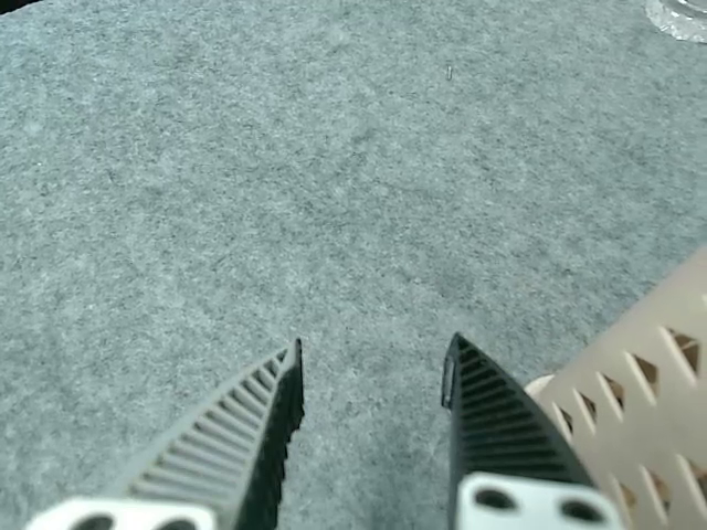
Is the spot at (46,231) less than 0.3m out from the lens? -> yes
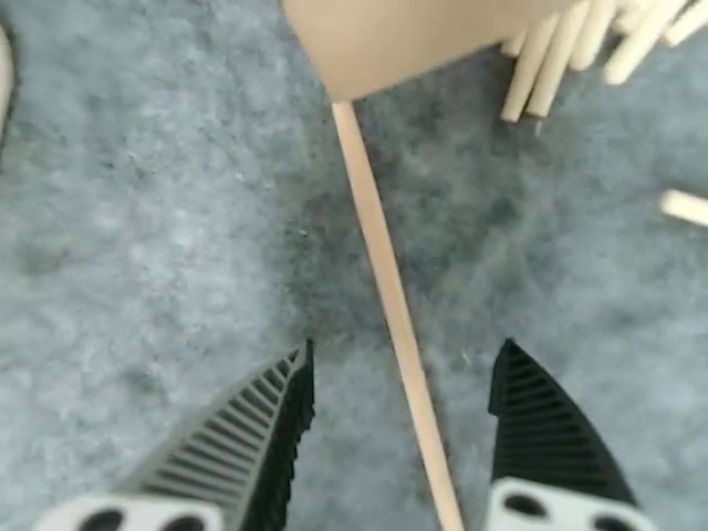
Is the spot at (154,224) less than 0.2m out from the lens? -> yes
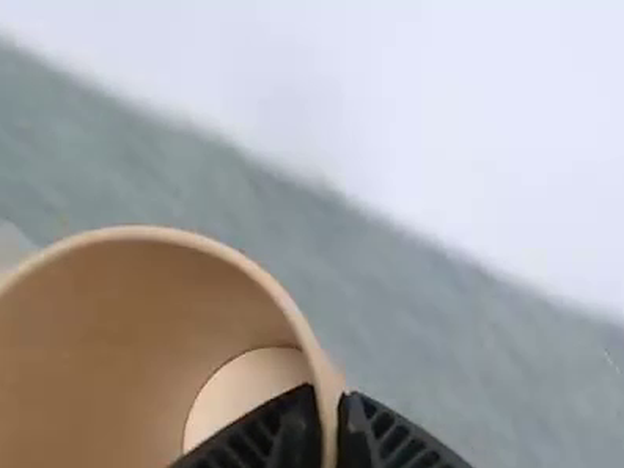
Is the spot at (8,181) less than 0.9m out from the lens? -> yes
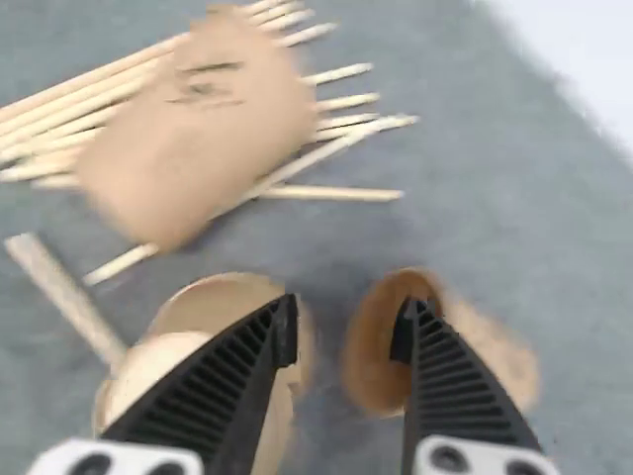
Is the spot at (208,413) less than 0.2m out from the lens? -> yes
